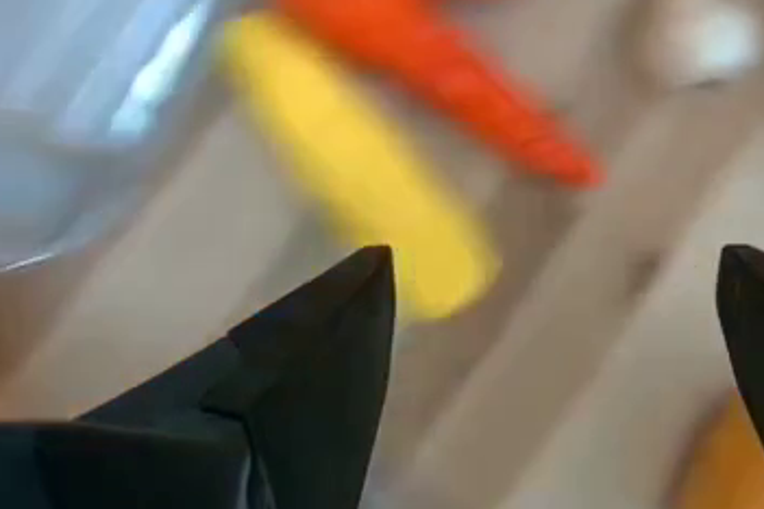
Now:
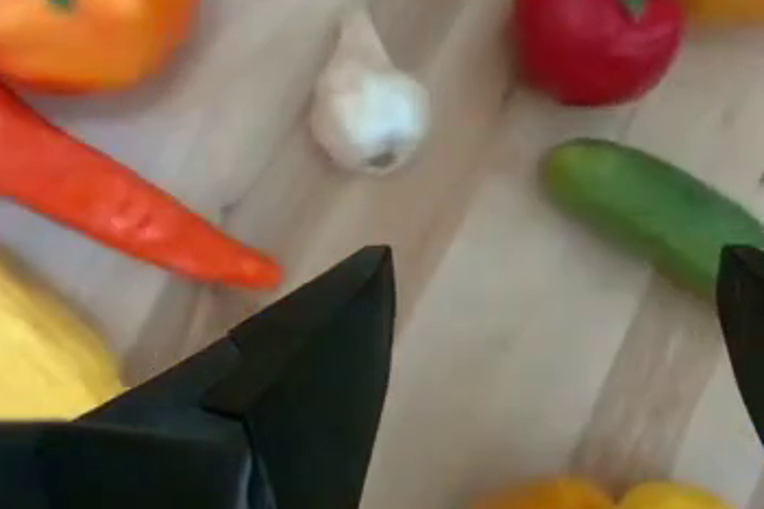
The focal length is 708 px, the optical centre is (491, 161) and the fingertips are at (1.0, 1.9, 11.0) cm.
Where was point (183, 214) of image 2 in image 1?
[527, 110]
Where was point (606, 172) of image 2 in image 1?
out of view
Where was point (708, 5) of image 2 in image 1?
out of view
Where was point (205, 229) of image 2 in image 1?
[542, 126]
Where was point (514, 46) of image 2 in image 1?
out of view
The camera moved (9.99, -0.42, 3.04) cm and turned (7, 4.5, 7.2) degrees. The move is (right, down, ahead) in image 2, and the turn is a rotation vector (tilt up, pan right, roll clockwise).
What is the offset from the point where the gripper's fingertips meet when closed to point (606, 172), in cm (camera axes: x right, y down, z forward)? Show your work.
Match in image 1: out of view, so can't triangulate
Estimated depth ≈ 28.2 cm
Right of the camera = (x − centre x) × depth / focal length = (606 − 491) × 28.2 / 708 = 4.6 cm
Down from the camera = (y − centre y) × depth / focal length = (172 − 161) × 28.2 / 708 = 0.4 cm
From the fingertips = (right, down, depth) − fingertips = (4.6, 0.4, 28.2) − (1.0, 1.9, 11.0) = (3.6, -1.5, 17.2) cm
Between the fingers? no
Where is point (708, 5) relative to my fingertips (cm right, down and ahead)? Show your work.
Match in image 1: out of view, so can't triangulate
Estimated depth ≈ 30.6 cm
Right of the camera = (x − centre x) × depth / focal length = (708 − 491) × 30.6 / 708 = 9.4 cm
Down from the camera = (y − centre y) × depth / focal length = (5 − 161) × 30.6 / 708 = -6.7 cm
From the fingertips = (right, down, depth) − fingertips = (9.4, -6.7, 30.6) − (1.0, 1.9, 11.0) = (8.4, -8.6, 19.6) cm
Between the fingers? no
